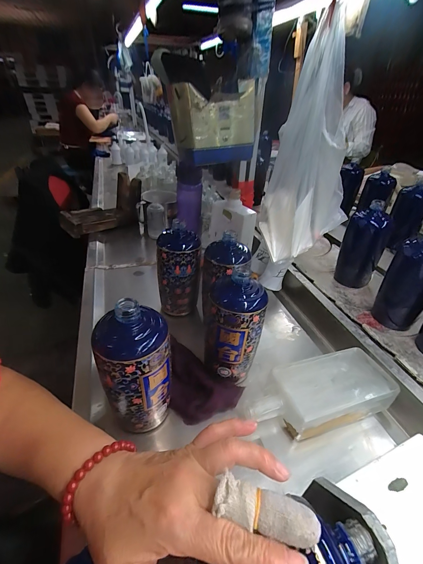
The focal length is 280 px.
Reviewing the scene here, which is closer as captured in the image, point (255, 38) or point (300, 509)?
point (300, 509)

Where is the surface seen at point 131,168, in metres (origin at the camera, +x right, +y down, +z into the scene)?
(-0.374, -0.528, 1.286)

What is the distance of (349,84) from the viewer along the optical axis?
71.74 inches

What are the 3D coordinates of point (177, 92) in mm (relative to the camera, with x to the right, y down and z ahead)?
(-60, -342, 495)

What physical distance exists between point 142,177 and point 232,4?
2.216ft

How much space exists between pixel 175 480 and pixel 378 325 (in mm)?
497

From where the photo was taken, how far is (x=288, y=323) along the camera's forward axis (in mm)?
569

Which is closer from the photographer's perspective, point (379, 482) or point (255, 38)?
point (379, 482)

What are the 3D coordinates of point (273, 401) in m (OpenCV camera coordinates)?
(0.086, 0.165, 0.380)

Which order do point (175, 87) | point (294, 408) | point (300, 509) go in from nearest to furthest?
point (300, 509), point (294, 408), point (175, 87)

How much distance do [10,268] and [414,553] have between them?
4.797ft

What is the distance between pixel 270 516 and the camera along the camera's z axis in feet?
0.564

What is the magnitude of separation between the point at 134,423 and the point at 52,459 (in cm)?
12.6

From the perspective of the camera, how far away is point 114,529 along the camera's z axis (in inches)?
6.95

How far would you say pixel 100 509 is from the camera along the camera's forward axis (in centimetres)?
18.7

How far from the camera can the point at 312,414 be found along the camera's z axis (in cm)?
35.7

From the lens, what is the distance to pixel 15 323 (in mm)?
1306

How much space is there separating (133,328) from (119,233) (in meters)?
0.632

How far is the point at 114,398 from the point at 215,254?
0.867ft

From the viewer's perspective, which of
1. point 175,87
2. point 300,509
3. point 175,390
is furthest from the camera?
point 175,87

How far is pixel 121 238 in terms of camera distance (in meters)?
0.843

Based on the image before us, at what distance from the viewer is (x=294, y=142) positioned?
1.352 feet
